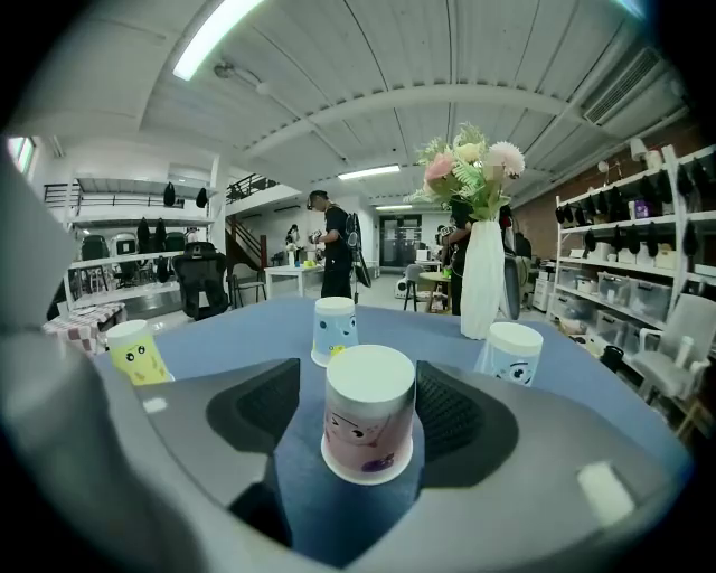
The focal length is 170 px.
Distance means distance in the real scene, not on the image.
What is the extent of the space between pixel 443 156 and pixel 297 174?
14.745 feet

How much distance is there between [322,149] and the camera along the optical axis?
2.690 metres

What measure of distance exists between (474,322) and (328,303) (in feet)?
0.835

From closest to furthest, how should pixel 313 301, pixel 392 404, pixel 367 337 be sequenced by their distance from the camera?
1. pixel 392 404
2. pixel 367 337
3. pixel 313 301

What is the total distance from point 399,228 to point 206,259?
16.493 feet

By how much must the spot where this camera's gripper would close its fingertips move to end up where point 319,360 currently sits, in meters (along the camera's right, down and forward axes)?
(-0.047, 0.059, 0.108)

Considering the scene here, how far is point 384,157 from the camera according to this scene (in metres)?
2.987

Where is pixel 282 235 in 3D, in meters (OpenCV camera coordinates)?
(-2.487, -1.411, 5.139)

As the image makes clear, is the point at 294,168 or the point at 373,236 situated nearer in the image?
the point at 294,168

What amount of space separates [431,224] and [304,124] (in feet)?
14.386

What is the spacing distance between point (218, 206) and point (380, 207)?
4.428 m

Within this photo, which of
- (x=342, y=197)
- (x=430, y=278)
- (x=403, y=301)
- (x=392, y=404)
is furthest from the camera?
(x=342, y=197)

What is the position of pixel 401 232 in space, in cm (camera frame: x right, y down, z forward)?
(134.5, -150.1, 524.0)

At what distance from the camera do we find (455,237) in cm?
115.3

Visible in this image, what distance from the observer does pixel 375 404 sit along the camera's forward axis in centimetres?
6.8

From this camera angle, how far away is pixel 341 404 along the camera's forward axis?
0.071 meters

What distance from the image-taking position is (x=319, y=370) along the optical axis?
0.669 feet

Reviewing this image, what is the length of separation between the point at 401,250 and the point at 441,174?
5375 millimetres

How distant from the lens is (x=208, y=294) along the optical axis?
1.360 meters

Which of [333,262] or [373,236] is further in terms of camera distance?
[373,236]

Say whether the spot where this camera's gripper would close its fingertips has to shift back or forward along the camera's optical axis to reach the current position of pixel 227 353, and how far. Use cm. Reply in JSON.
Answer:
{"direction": "forward", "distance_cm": 11.1}

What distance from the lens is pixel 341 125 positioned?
80.48 inches

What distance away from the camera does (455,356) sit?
22.6 cm

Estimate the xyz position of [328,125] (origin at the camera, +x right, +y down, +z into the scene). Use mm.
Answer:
(-466, -2320, 2026)

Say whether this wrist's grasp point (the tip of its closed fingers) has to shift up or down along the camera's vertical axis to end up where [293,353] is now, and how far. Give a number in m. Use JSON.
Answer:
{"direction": "down", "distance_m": 0.062}

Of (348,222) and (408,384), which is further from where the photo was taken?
(348,222)

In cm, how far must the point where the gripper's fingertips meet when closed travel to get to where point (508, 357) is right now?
13.5
